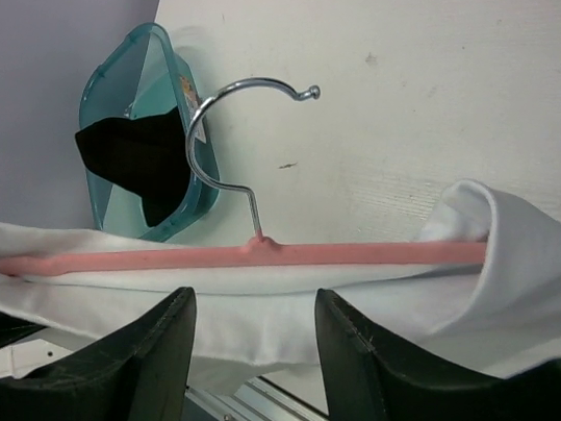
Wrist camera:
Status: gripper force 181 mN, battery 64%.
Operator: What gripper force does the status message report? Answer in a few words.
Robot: 181 mN
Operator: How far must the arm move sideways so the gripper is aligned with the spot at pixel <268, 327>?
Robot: Right by 9 mm
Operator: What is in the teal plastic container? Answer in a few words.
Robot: A black cloth
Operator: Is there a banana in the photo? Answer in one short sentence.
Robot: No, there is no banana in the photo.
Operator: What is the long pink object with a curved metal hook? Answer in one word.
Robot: Hanger
